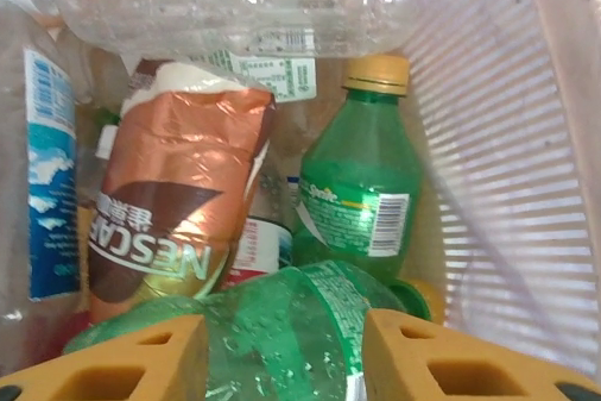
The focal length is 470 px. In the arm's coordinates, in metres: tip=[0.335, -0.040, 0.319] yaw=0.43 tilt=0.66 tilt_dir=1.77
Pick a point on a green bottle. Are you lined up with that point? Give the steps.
Green bottle: at (270, 381)
Going straight down, the gripper lands at: (251, 302)
Offset right in the image ≈ 0.004 m
Offset up in the image ≈ -0.022 m
Image right, in the arm's axes = (cos(yaw), sin(yaw)) = (cos(0.43), sin(0.43)) = (0.909, 0.417)
Image up, in the arm's axes = (-sin(yaw), cos(yaw)) = (-0.417, 0.909)
Move = offset right × image right + offset up × image up = 0.004 × (0.909, 0.417) + (-0.022) × (-0.417, 0.909) = (0.013, -0.018) m
Target = tip + move = (0.335, -0.040) + (0.013, -0.018) = (0.348, -0.058) m
Length of the move = √(0.013² + (-0.018)²) = 0.022 m
Lined up (within 0.02 m)? 0.022 ≥ 0.02, so no
